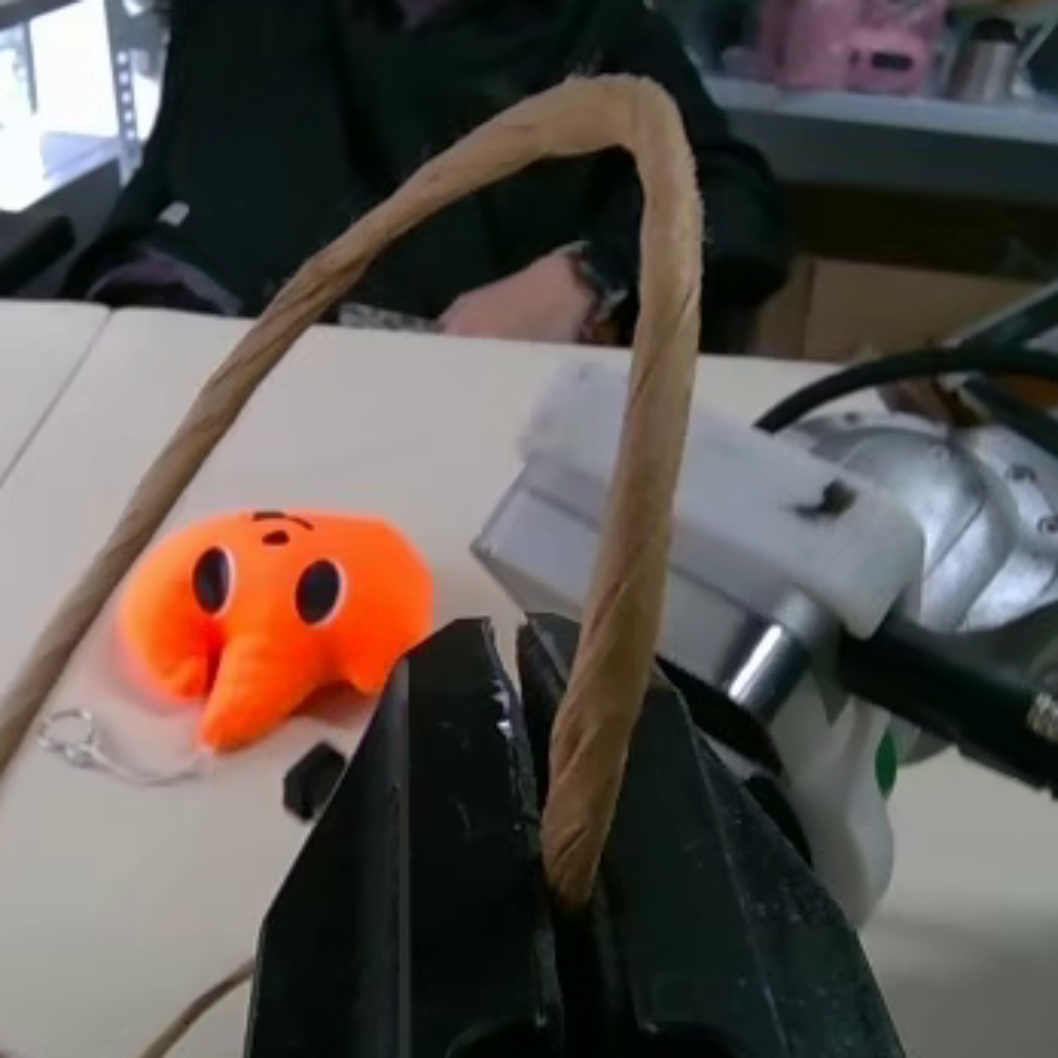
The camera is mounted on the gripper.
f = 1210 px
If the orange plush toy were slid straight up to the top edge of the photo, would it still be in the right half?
No
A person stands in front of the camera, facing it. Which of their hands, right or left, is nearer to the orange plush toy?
Right
